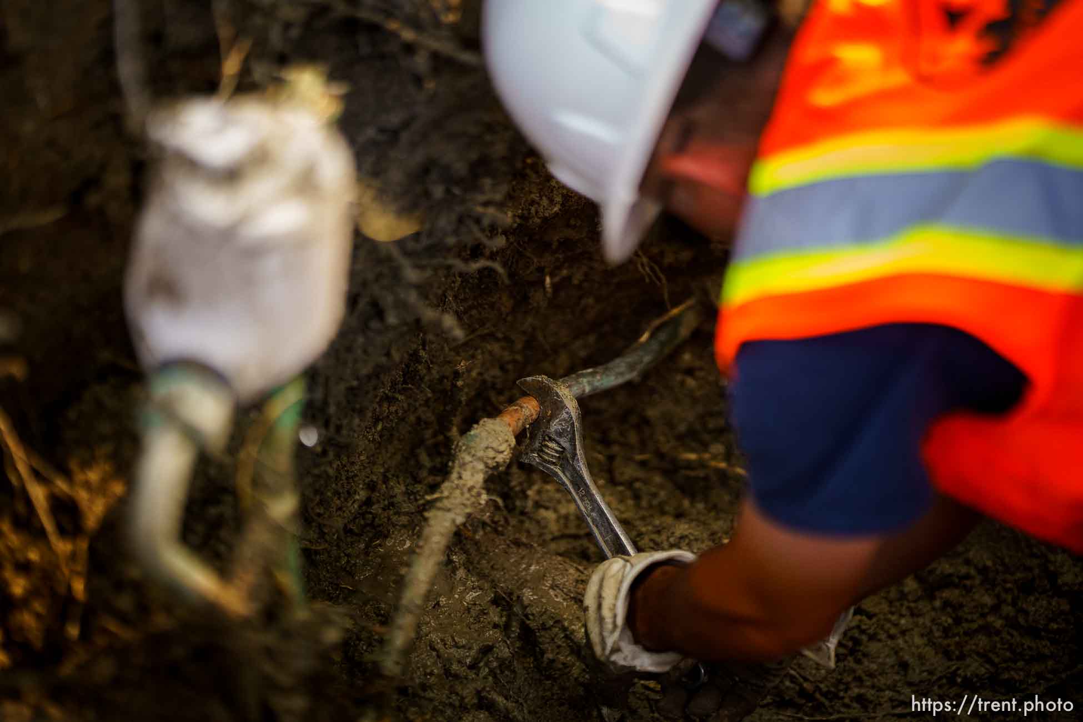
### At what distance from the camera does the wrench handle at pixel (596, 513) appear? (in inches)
43.0 in or so.

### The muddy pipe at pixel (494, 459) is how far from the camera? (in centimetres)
That's 102.6 cm.

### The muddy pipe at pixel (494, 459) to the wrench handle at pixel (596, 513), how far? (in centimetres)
Roughly 12.5 cm in a straight line.

